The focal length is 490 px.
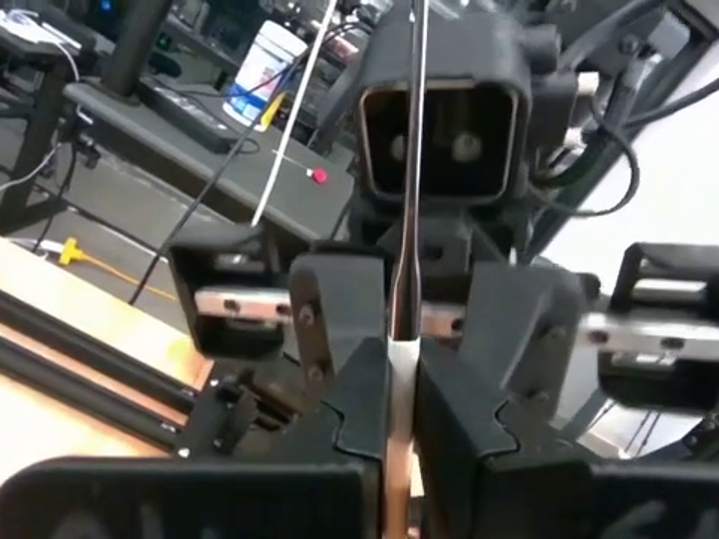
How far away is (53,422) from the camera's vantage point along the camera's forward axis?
0.40 metres

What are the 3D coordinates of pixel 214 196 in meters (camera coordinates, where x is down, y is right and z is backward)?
(-0.109, -0.218, -0.719)

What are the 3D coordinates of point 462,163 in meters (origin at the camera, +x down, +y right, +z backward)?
(-0.033, 0.032, -0.155)

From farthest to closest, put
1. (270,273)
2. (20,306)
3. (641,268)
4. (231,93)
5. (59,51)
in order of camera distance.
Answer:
(59,51) > (231,93) > (20,306) > (270,273) > (641,268)

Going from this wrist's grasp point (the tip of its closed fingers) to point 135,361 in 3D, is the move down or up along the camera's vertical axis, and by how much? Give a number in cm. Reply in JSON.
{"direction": "down", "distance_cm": 7.5}

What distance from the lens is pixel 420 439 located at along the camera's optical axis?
0.239ft

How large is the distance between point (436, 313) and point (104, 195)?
2752 millimetres

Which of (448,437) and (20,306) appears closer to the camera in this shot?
(448,437)

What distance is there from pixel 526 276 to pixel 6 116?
3.14 metres

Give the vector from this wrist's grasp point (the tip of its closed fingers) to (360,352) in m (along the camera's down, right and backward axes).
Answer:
(-0.004, -0.005, 0.015)

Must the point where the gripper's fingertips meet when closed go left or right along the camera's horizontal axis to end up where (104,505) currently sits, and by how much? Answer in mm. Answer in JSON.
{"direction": "left", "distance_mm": 24}

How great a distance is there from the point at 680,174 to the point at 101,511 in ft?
11.47

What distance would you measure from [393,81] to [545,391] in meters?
0.10

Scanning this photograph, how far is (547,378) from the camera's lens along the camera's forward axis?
0.15 meters

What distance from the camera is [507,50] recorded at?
0.14 metres

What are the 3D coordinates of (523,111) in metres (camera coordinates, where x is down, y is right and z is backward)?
(-0.044, 0.046, -0.139)

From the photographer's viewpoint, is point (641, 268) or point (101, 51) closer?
point (641, 268)

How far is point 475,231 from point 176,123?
2.427ft

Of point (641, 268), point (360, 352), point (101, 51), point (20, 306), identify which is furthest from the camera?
point (101, 51)

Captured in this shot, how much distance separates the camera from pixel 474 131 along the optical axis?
0.14 m

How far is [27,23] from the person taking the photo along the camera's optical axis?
152.0cm

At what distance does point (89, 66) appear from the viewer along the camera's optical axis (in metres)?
1.69

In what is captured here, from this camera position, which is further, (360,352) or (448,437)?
(360,352)

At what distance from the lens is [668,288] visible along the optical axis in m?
0.15

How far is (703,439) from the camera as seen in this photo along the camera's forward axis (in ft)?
1.48

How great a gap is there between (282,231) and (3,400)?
0.41 meters

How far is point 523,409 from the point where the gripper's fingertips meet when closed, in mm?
43
